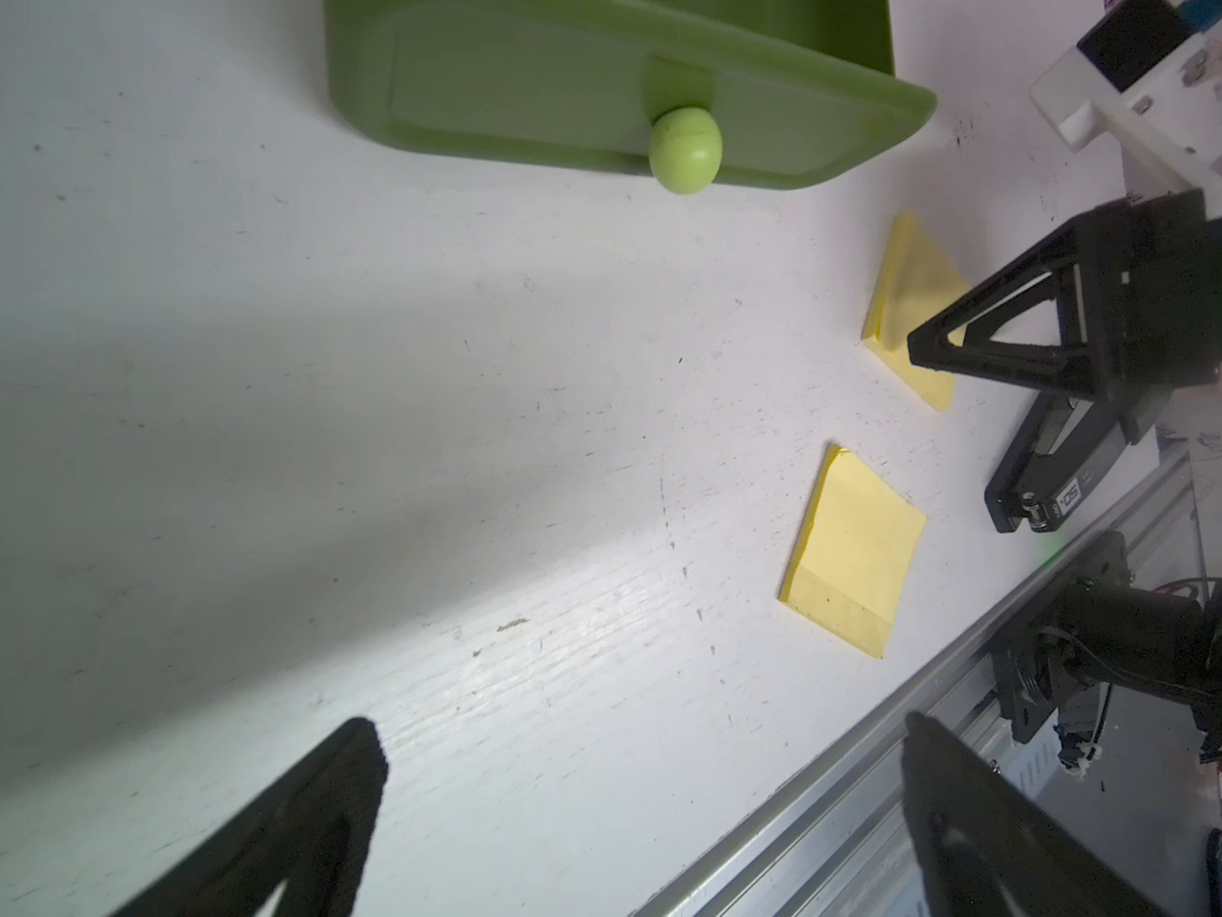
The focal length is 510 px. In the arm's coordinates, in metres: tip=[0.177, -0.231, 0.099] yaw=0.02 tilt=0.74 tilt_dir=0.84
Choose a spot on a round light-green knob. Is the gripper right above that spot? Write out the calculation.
Round light-green knob: at (684, 131)
Where the gripper would land: (512, 625)
Offset right in the picture ≈ 0.038 m
Offset up in the picture ≈ 0.145 m
Picture right, in the arm's axes = (cos(yaw), sin(yaw)) = (cos(0.02), sin(0.02)) = (1.000, 0.020)
Picture up, in the arm's axes = (-sin(yaw), cos(yaw)) = (-0.020, 1.000)
Move = offset right × picture right + offset up × picture up = 0.038 × (1.000, 0.020) + 0.145 × (-0.020, 1.000) = (0.035, 0.146) m
New position = tip + move = (0.177, -0.231) + (0.035, 0.146) = (0.212, -0.085) m
Distance to move = √(0.035² + 0.146²) = 0.150 m
Lined up (within 0.02 m)? 0.150 ≥ 0.02, so no
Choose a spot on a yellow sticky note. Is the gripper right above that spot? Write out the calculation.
Yellow sticky note: at (862, 526)
Where the gripper would land: (512, 625)
Offset right in the picture ≈ 0.179 m
Offset up in the picture ≈ 0.022 m
Picture right, in the arm's axes = (cos(yaw), sin(yaw)) = (cos(0.02), sin(0.02)) = (1.000, 0.020)
Picture up, in the arm's axes = (-sin(yaw), cos(yaw)) = (-0.020, 1.000)
Move = offset right × picture right + offset up × picture up = 0.179 × (1.000, 0.020) + 0.022 × (-0.020, 1.000) = (0.179, 0.026) m
New position = tip + move = (0.177, -0.231) + (0.179, 0.026) = (0.356, -0.205) m
Distance to move = √(0.179² + 0.026²) = 0.181 m
Lined up (within 0.02 m)? 0.181 ≥ 0.02, so no
